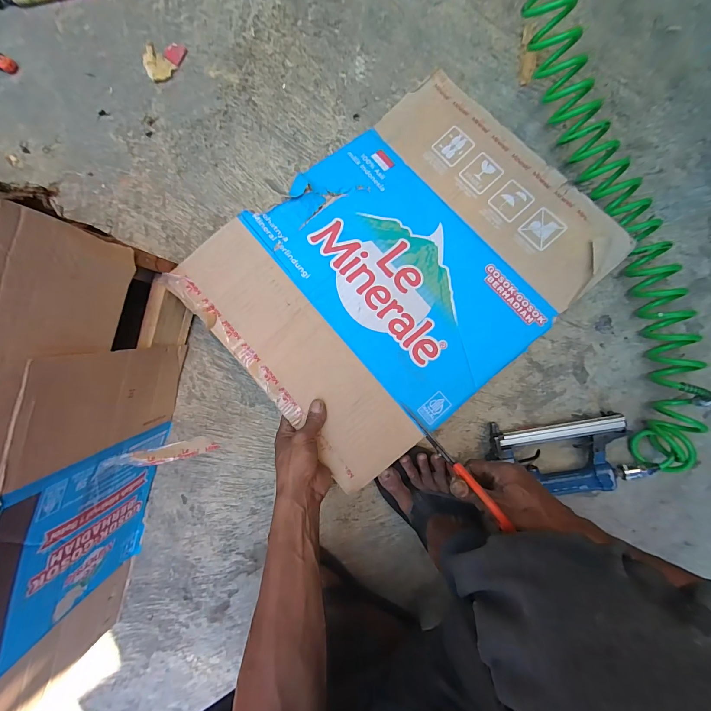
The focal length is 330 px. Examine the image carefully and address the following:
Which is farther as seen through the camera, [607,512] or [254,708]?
[607,512]

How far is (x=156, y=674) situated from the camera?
591 millimetres

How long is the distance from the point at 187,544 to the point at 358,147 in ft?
2.359

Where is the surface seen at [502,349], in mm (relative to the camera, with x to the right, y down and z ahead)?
(208, -8, 475)

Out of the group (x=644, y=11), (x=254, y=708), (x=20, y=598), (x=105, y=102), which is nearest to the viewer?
(x=254, y=708)

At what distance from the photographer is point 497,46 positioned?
504 millimetres

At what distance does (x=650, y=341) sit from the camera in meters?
0.496

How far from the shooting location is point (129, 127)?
0.572 m

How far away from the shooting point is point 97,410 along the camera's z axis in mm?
401

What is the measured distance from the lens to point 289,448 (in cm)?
41.8

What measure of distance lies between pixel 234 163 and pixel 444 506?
64.3 centimetres

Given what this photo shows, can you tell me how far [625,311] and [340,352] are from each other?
0.436 meters

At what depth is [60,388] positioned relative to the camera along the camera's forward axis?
34.2 cm

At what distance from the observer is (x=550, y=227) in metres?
0.471

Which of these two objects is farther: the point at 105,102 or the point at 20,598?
the point at 105,102

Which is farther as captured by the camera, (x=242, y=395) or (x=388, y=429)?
(x=242, y=395)

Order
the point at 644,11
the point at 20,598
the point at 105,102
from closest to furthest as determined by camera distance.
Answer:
the point at 20,598
the point at 644,11
the point at 105,102

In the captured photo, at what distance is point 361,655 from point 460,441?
0.325 metres

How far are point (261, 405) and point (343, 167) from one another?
15.70 inches

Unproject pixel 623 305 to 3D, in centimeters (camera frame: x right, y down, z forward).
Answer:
(40.9, -7.7, 50.9)

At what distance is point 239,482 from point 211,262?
36.6cm

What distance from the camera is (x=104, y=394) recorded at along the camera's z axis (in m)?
0.407

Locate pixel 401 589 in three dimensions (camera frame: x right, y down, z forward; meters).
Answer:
(0.076, 0.388, 0.554)
